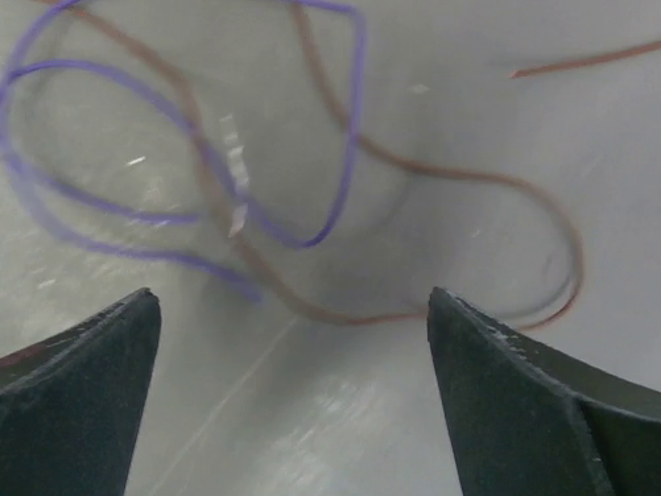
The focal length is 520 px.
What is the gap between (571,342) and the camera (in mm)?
185

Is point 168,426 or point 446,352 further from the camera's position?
point 168,426

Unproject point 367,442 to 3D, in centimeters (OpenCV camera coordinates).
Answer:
(1.3, 6.8, 18.4)

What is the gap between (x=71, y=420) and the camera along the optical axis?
0.092 meters

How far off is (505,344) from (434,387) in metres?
0.082

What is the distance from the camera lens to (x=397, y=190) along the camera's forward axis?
0.169 meters

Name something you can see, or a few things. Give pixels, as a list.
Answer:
- brown wire [412,168]
- purple wire [157,99]

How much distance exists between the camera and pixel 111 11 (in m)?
0.150

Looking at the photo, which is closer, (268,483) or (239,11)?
(239,11)

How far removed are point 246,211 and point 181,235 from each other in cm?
2.2

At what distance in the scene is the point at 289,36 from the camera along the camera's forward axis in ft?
0.515

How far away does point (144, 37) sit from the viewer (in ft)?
0.501

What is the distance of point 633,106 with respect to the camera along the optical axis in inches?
6.79

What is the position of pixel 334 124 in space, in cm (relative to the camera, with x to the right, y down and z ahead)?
(0.1, -3.9, 16.3)

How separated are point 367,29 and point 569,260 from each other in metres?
0.103

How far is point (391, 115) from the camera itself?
16.5 cm

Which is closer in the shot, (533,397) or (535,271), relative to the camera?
(533,397)

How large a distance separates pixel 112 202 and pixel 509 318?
13.8 cm
